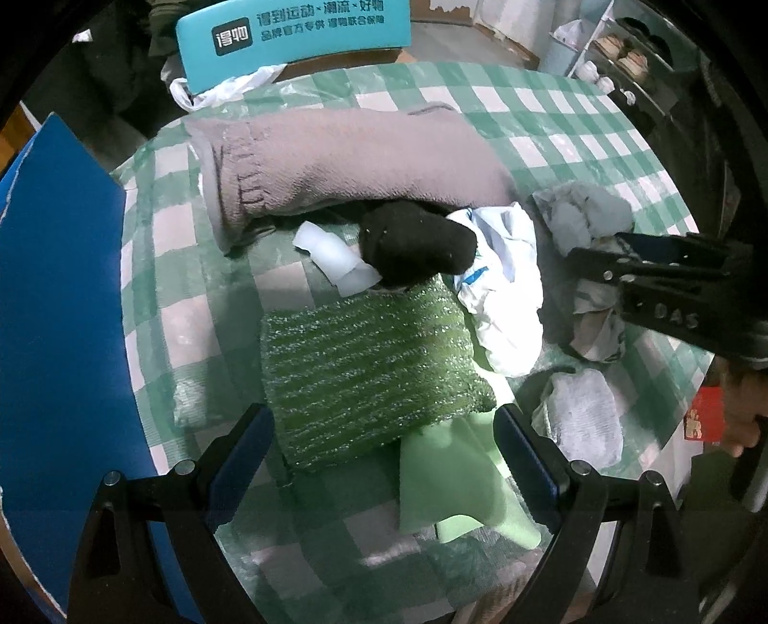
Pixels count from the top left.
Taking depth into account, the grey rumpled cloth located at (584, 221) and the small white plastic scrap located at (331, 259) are 165 millimetres apart.
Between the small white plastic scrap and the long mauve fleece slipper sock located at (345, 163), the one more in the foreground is the long mauve fleece slipper sock.
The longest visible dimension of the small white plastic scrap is 50 millimetres.
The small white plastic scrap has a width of 20 millimetres.
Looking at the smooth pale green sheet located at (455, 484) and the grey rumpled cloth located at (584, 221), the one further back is the grey rumpled cloth.
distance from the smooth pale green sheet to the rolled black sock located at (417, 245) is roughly 104 millimetres
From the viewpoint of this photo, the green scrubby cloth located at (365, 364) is 135 millimetres away.
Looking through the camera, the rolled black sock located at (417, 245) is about 112 millimetres away.
